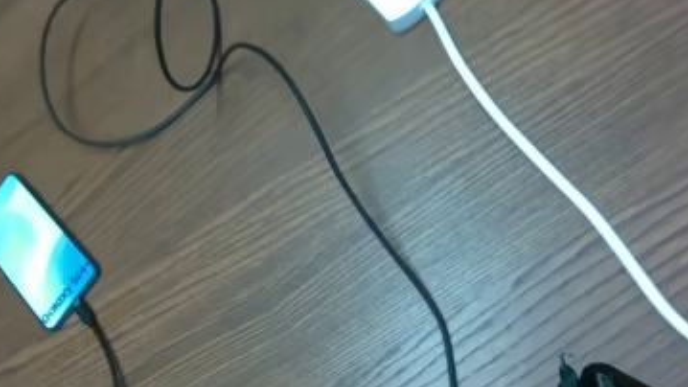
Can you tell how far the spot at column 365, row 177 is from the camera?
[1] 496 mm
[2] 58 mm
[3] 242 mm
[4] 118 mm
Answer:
[1]
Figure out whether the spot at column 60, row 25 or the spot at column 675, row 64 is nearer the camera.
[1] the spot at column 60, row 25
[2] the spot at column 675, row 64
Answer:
[2]
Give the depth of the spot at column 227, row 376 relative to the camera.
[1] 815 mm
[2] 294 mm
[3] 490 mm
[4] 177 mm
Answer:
[3]
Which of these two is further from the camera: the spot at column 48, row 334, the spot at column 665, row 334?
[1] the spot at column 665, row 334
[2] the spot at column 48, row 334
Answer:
[2]
